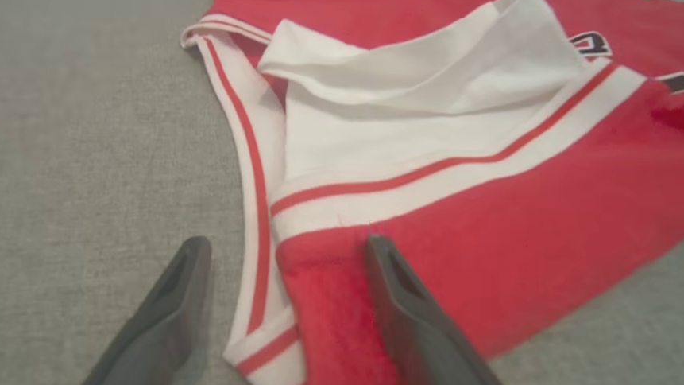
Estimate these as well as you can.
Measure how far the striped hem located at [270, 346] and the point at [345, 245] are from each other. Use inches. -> 1.3
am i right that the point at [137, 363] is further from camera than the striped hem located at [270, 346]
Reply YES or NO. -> NO
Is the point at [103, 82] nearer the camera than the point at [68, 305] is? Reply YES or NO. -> NO
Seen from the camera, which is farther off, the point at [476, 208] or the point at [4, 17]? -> point at [4, 17]
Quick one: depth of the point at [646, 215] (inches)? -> 5.4
